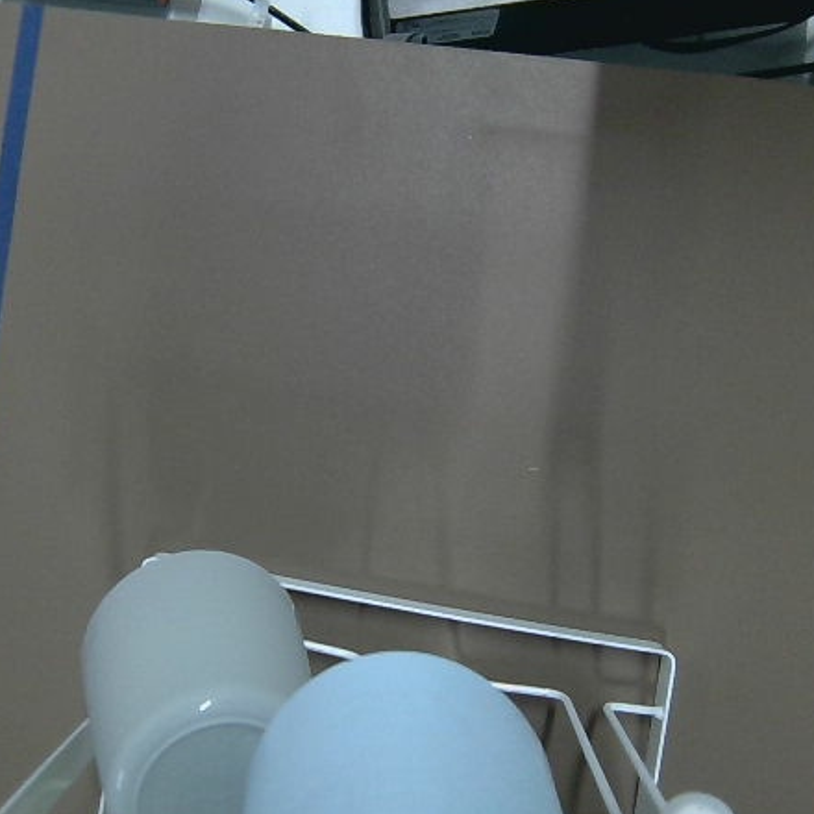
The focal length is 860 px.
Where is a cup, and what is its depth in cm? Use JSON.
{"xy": [398, 759], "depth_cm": 14.8}
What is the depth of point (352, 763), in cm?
15.0
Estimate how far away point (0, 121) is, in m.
0.38
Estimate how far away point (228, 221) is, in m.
0.38
